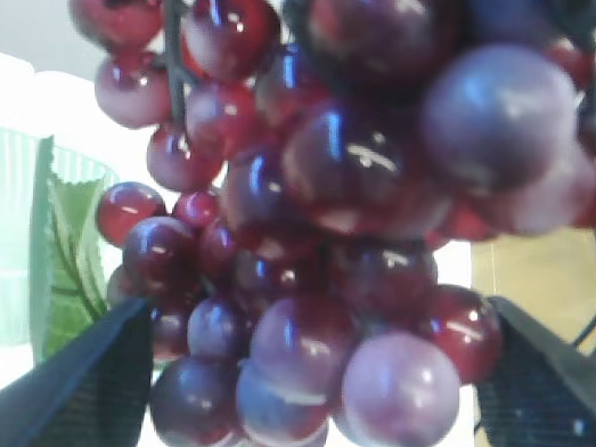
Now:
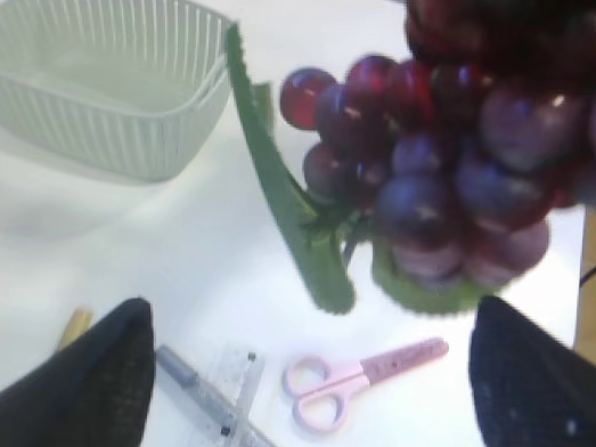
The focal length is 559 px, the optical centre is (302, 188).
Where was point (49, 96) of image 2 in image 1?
out of view
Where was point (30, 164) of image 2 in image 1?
out of view
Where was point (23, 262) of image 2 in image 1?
out of view
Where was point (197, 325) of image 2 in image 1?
out of view
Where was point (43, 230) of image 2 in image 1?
out of view
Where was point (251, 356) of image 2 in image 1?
out of view
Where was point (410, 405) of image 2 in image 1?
out of view
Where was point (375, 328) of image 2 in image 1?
out of view
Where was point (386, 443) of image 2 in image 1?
out of view
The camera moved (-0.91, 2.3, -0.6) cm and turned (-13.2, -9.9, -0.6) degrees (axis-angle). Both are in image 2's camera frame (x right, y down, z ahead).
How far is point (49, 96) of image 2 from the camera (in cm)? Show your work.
In image 1: out of view, so can't triangulate
Depth ≈ 41.0 cm
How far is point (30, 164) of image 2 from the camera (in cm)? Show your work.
In image 1: out of view, so can't triangulate
Depth ≈ 47.6 cm
